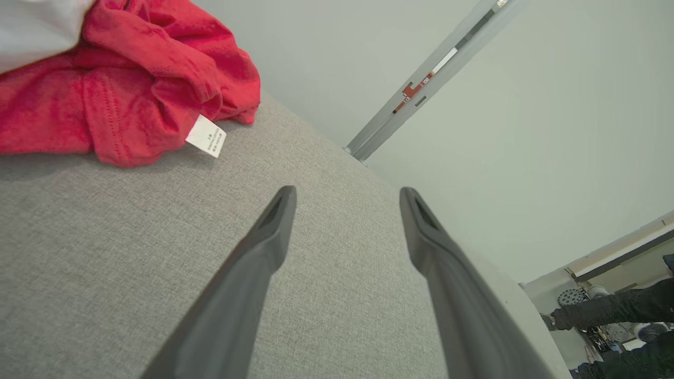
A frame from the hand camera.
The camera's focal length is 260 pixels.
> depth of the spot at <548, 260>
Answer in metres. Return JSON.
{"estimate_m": 1.013}
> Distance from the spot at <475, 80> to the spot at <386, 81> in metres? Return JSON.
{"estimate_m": 0.232}
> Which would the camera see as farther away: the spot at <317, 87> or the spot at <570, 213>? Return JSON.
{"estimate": "spot at <570, 213>"}
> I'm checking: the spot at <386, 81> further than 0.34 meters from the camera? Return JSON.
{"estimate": true}
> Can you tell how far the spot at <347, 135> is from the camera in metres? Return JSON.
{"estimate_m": 0.788}
